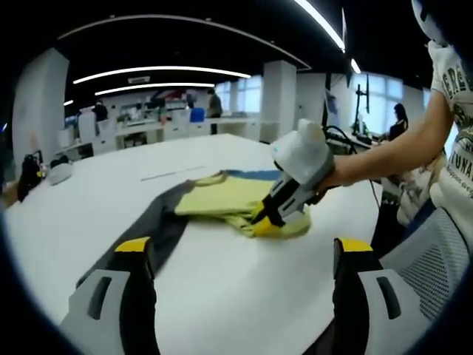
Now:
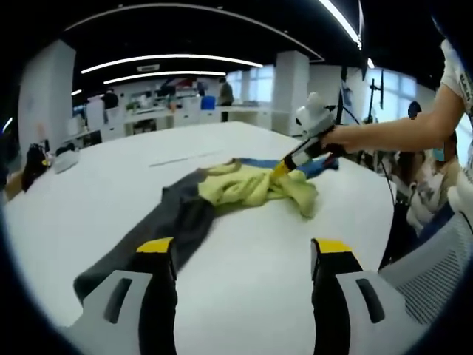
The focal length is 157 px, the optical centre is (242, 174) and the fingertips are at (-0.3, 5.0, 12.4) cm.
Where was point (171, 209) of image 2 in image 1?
[156, 217]
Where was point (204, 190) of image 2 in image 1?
[190, 200]
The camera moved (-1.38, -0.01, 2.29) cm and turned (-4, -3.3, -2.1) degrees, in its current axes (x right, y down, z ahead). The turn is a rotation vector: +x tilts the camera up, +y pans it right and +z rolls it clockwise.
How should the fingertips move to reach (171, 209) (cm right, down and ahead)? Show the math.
In image 1: (156, 217)
Lens distortion: too large to triangulate
Depth by eye ≈ 26.8 cm
Right of the camera ≈ -13.5 cm
Down from the camera ≈ 6.5 cm
From the fingertips = (right, down, depth) - fingertips = (-13.5, 6.5, 26.8) - (-0.3, 5.0, 12.4) = (-13.2, 1.5, 14.4) cm
Between the fingers? no
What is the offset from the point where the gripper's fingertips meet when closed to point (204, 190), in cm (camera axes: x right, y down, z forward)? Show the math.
In image 1: (190, 200)
Lens distortion: small
With the camera's turn undone = (190, 200) rotated by (4, 3.3, 2.1) degrees = (200, 187)
Parallax in x = 200 - 204 = -4 px, too small to triangulate
Depth by eye ≈ 32.5 cm
Right of the camera ≈ -8.1 cm
Down from the camera ≈ 3.3 cm
From the fingertips = (right, down, depth) - fingertips = (-8.1, 3.3, 32.5) - (-0.3, 5.0, 12.4) = (-7.8, -1.7, 20.1) cm
Between the fingers? no
